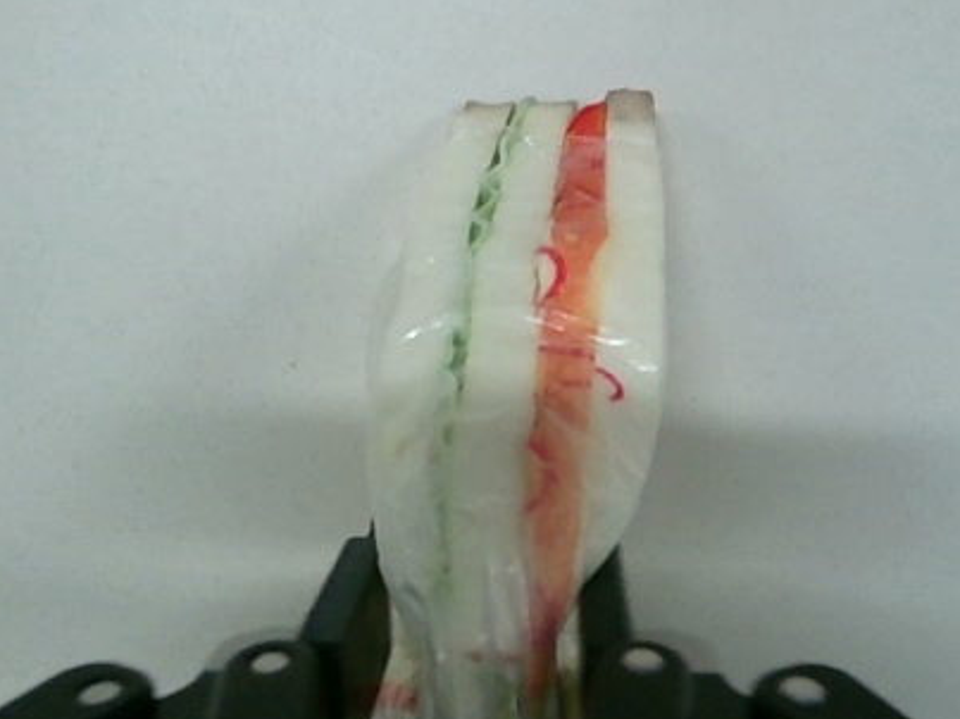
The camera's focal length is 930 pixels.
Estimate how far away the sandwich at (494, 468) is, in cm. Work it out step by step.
Actual size: about 4.2 cm
Edges: (369, 464), (645, 473)
Size in pixels = sqrt((645 - 369)^2 + (473 - 464)^2) = 276 px
Depth = focal length * actual size / size in pixels = 930 * 4.2 / 276 = 14.2 cm
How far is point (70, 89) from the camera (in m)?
0.211
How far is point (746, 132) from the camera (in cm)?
22.8
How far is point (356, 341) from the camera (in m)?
0.219
